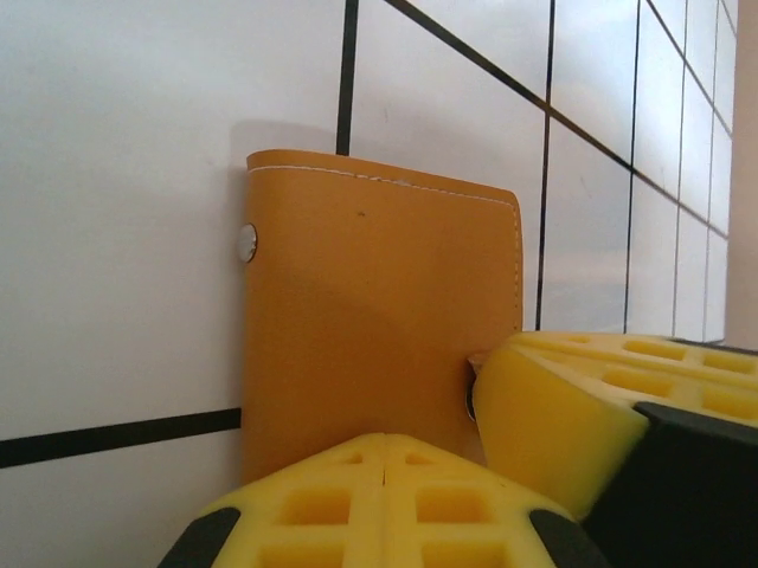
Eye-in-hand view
how much do i slide the jaws over and up or down so they're lined up on the card holder @ (367,308)
In cm, please. 0.3 centimeters to the left and 2.9 centimeters up
Work out where to send the fingers, relative to themselves, to reach the metal snap stud @ (245,243). In cm, please. 2.5 centimeters to the left, 4.2 centimeters up and 1.0 centimeters forward
Given the gripper's current pointing direction, how far ahead of the fingertips is the card holder @ (367,308)? In cm, please. 1.0 centimeters
